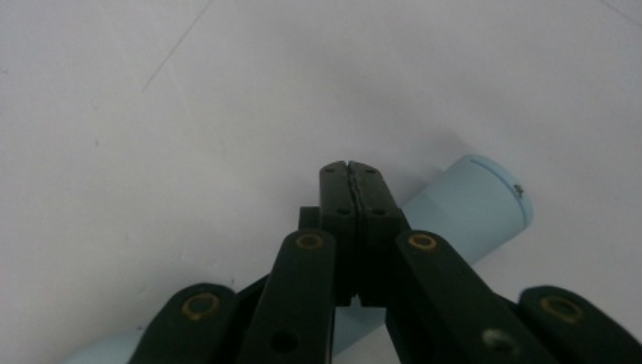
The depth of pixel (203,105) is 5.1 in.
Pixel (120,173) lies at roughly 5.1 in from the camera.
Measured from the camera, pixel (327,59) is 5.0 in away.
Measured from the camera, pixel (224,103) is 5.1 in away.
